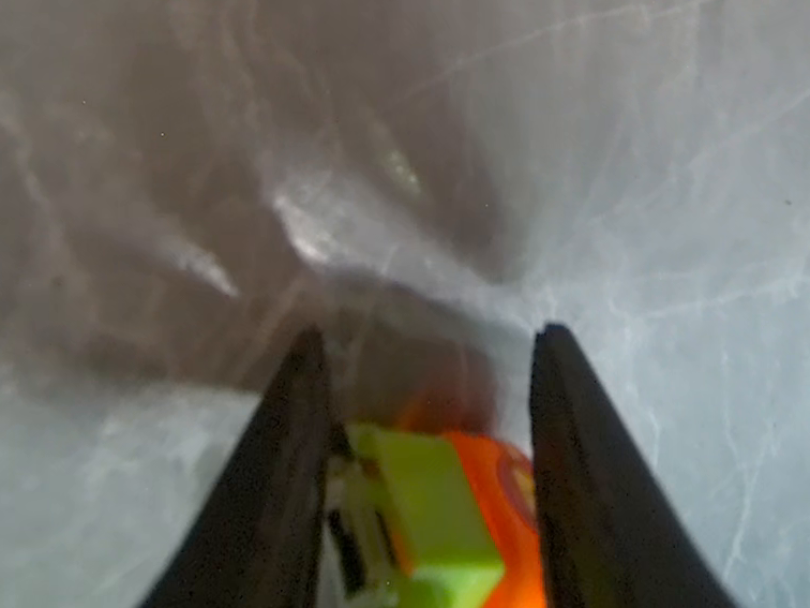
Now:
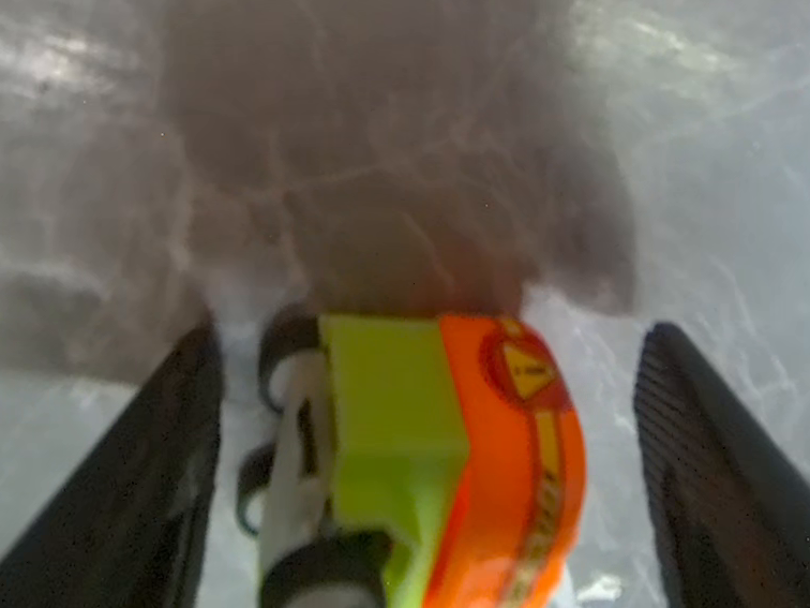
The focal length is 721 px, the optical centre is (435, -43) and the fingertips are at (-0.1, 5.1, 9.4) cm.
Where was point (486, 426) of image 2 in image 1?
[513, 549]
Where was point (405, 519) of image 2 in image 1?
out of view
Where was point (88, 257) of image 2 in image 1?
[176, 330]
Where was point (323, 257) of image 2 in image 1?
[378, 365]
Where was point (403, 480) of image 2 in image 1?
[448, 602]
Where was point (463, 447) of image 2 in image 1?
[499, 572]
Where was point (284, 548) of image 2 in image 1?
out of view
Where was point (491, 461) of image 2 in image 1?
[518, 582]
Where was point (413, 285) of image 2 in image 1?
[435, 402]
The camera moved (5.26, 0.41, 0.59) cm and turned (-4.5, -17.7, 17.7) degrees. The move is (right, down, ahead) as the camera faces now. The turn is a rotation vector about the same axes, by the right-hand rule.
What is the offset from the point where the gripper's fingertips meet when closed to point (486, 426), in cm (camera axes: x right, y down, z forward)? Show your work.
Same point in image 1: (513, 549)
Lens distortion: small
Without the rotation = (513, 549) rotated by (4.5, 17.7, -17.7) degrees = (926, 437)
Shift in x = 926 - 486 = 440 px
Pixels from centre = 926 - 435 = 491 px
Depth = (focal length * move right - pixels from centre * move ahead) / shift = (721 * 5.26 - 491 * 0.59) / 440 = (3792.46 - 289.69) / 440 = 3502.77 / 440 = 8.0 cm
Right of the camera ~ 0.6 cm
Down from the camera ~ 4.8 cm
Offset = (right, down, depth) - fingertips = (0.6, 4.8, 8.0) - (-0.1, 5.1, 9.4) = (0.7, -0.3, -1.4) cm
Between the fingers? yes
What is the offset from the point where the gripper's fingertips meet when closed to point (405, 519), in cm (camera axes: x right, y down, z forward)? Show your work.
Same point in image 1: out of view, so can't triangulate
Depth by eye ~ 7.7 cm
Right of the camera ~ -0.3 cm
Down from the camera ~ 5.6 cm
Offset = (right, down, depth) - fingertips = (-0.3, 5.6, 7.7) - (-0.1, 5.1, 9.4) = (-0.2, 0.5, -1.7) cm
Between the fingers? yes
